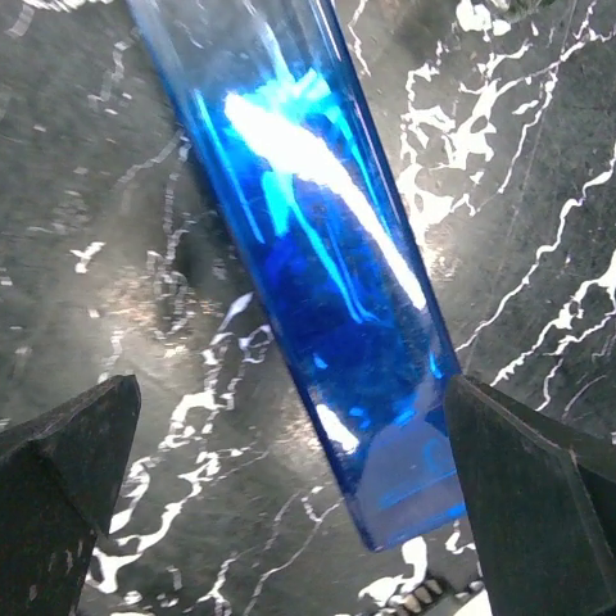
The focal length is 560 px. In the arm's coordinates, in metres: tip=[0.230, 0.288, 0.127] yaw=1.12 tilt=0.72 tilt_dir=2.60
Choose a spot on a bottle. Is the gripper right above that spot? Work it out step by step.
Bottle: at (330, 284)
Spot straight below the gripper: (279, 346)
Offset right in the picture ≈ 0.018 m
Offset up in the picture ≈ 0.022 m
Picture right, in the arm's axes = (cos(yaw), sin(yaw)) = (cos(1.12), sin(1.12)) = (0.436, 0.900)
Picture up, in the arm's axes = (-sin(yaw), cos(yaw)) = (-0.900, 0.436)
Move = offset right × picture right + offset up × picture up = 0.018 × (0.436, 0.900) + 0.022 × (-0.900, 0.436) = (-0.012, 0.026) m
Goal = tip + move = (0.230, 0.288) + (-0.012, 0.026) = (0.218, 0.314) m
Distance to move = √((-0.012)² + 0.026²) = 0.029 m
Lined up (within 0.02 m)? 0.029 ≥ 0.02, so no
